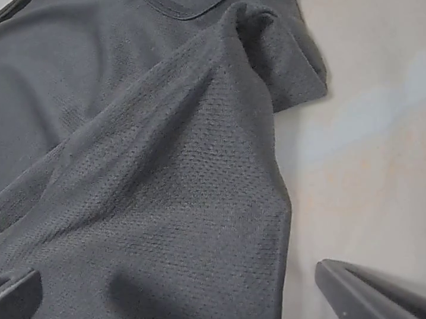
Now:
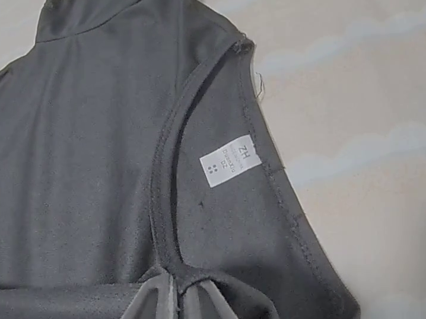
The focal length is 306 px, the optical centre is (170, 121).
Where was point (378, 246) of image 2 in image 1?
[395, 10]
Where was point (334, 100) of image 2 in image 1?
out of view
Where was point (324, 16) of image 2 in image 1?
out of view
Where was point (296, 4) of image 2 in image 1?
out of view
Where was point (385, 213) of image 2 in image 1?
out of view
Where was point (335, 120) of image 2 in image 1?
out of view
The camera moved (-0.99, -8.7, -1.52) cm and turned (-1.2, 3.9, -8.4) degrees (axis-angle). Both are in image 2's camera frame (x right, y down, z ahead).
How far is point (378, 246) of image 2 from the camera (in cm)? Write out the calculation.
Match in image 1: (395, 10)
Lens distortion: too large to triangulate
Estimated depth: about 11.5 cm
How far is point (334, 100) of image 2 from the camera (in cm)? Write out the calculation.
Match in image 1: out of view, so can't triangulate
Estimated depth: about 16.2 cm
